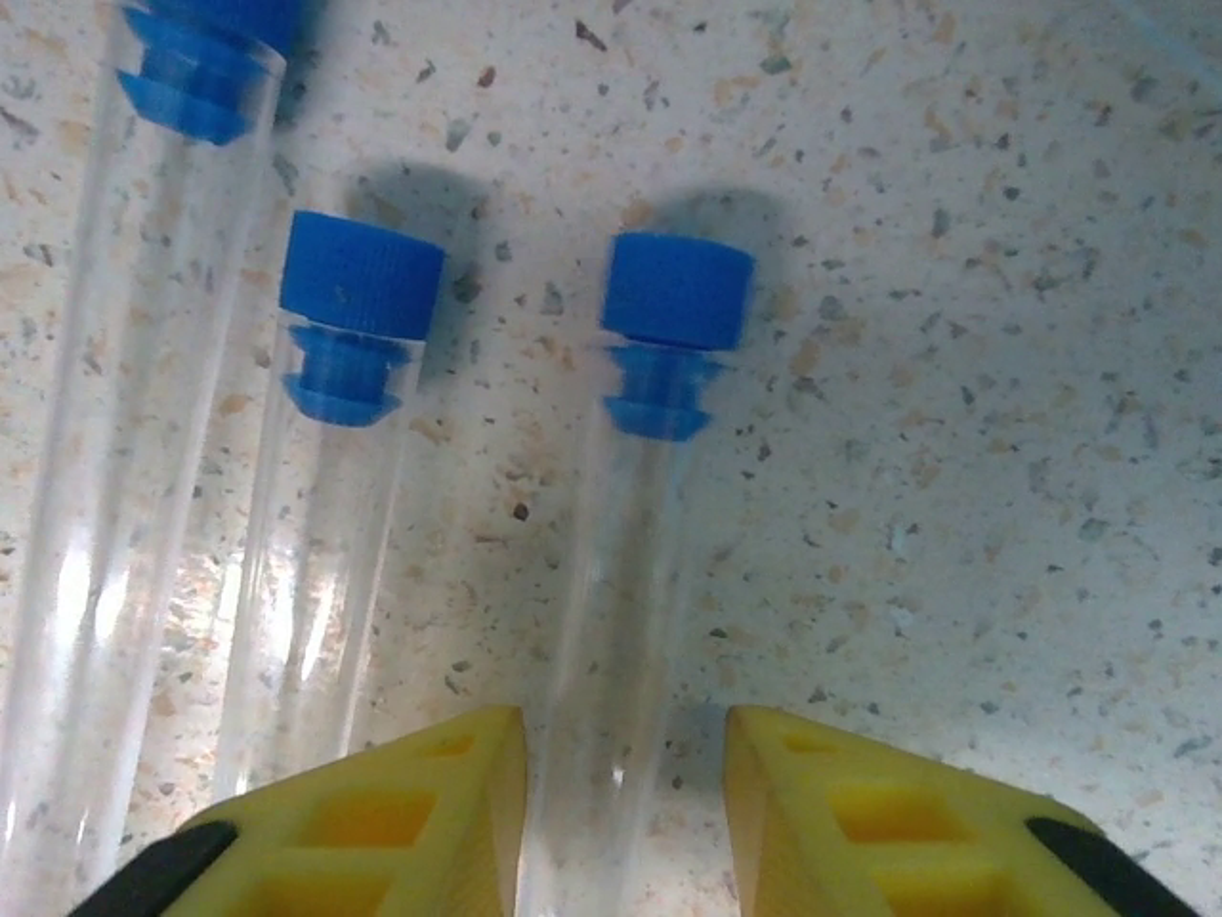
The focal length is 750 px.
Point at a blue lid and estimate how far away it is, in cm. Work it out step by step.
Location: (676, 291)
Edge pixels: (607, 280), (746, 303)
Size in pixels = √((746 − 607)² + (303 − 280)²) = 141 px
Actual size ≈ 1.5 cm
Distance = focal length × actual size / size in pixels = 750 × 1.5 / 141 = 8.0 cm
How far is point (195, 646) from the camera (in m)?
0.094
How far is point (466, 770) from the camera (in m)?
0.072
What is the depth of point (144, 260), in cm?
8.4
